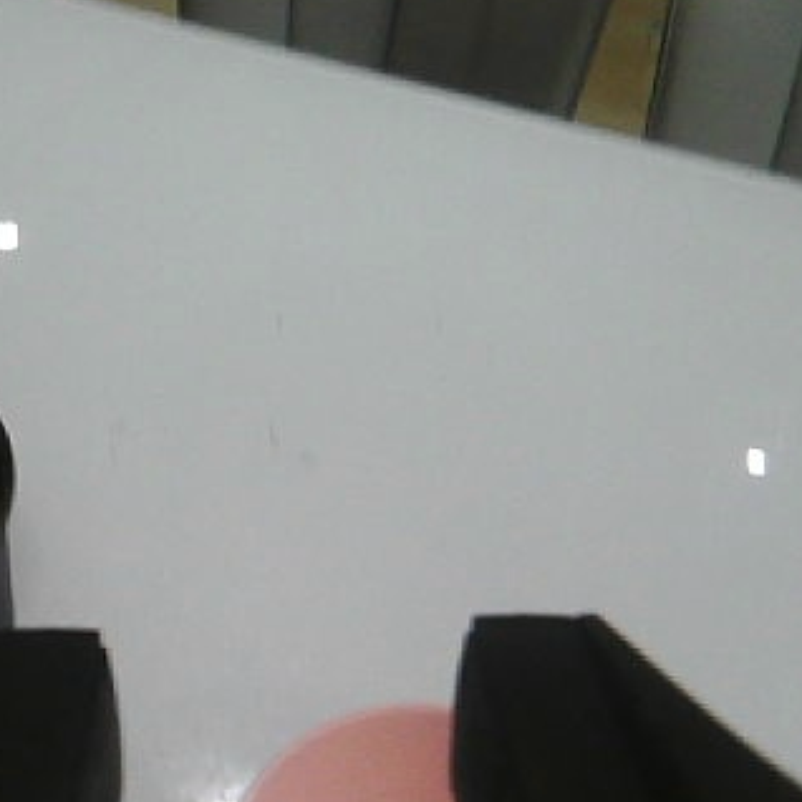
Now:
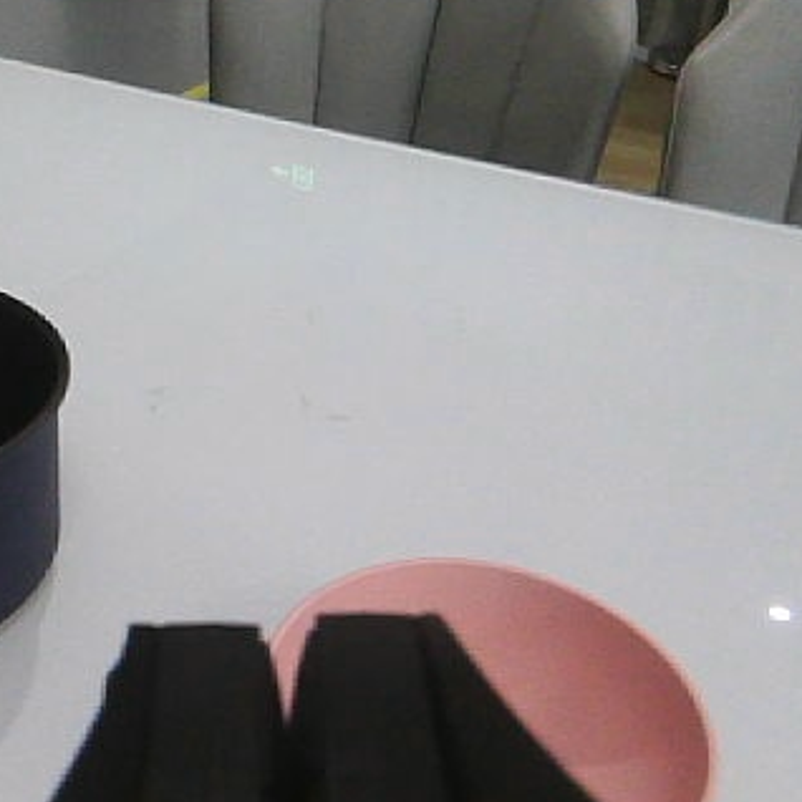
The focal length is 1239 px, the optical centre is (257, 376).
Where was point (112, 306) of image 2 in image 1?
[67, 308]
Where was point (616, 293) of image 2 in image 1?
[602, 277]
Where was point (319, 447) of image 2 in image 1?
[286, 493]
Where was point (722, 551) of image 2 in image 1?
[703, 617]
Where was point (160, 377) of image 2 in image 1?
[118, 404]
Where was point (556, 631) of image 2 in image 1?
hidden
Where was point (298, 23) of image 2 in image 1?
out of view
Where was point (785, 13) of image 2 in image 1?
out of view
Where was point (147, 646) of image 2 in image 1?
on the gripper
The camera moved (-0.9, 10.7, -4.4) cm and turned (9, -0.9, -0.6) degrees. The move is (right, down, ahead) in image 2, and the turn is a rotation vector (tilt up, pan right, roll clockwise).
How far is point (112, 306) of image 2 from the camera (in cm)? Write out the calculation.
In image 1: (67, 308)
Lens distortion: small
Corrected for the turn = (67, 308) rotated by (-9, 0.9, 0.6) degrees = (86, 501)
Parallax in y = 501 − 306 = 195 px
Pixels from centre = 501 − 376 = 125 px
Depth = (focal length × move down − pixels from centre × move ahead) / parallax = (1239 × 10.7 − 125 × (-4.4)) / 195 = (13257.3 − (-550)) / 195 = 13807.3 / 195 = 70.8 cm
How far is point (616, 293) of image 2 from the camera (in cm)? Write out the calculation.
In image 1: (602, 277)
Lens distortion: small
Corrected for the turn = (602, 277) rotated by (-9, 0.9, 0.6) degrees = (623, 476)
Parallax in y = 476 − 293 = 183 px
Pixels from centre = 476 − 376 = 100 px
Depth = (focal length × move down − pixels from centre × move ahead) / parallax = (1239 × 10.7 − 100 × (-4.4)) / 183 = (13257.3 − (-440)) / 183 = 13697.3 / 183 = 74.8 cm
